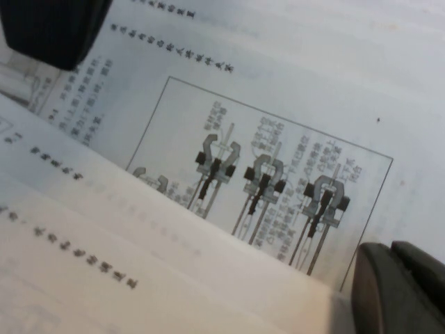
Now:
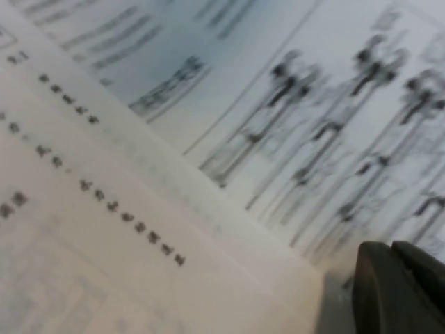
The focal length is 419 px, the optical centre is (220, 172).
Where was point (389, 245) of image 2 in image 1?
on the gripper
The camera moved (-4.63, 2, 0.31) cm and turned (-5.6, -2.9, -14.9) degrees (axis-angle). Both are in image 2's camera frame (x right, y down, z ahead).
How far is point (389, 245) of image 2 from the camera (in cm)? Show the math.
In image 1: it moves with the camera, so can't triangulate
Estimated depth ≈ 11.4 cm
